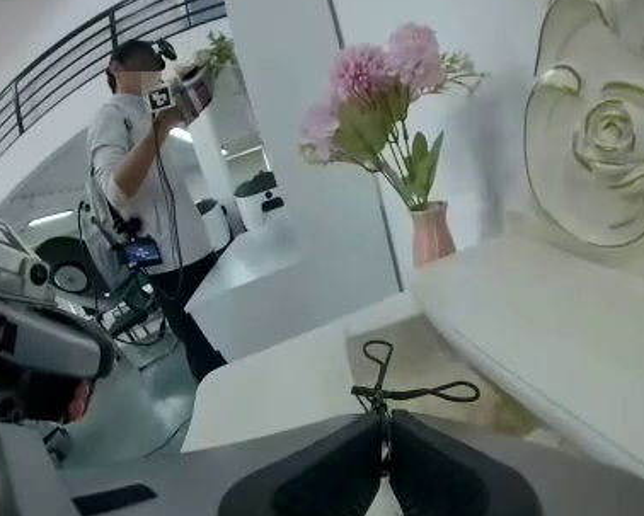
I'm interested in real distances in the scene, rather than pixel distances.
Report the point-to-point distance between the spot at pixel x=549, y=433 and the spot at pixel x=237, y=89. Answer: 322.3 centimeters
Figure out whether the spot at pixel x=540, y=118 or the spot at pixel x=549, y=433 is nearer the camera. Answer: the spot at pixel x=549, y=433
Which one is closer up, the spot at pixel x=522, y=288 or the spot at pixel x=218, y=384? Answer: the spot at pixel x=522, y=288
What's the range from the camera to the spot at pixel x=583, y=251? Answer: 13.3 centimeters
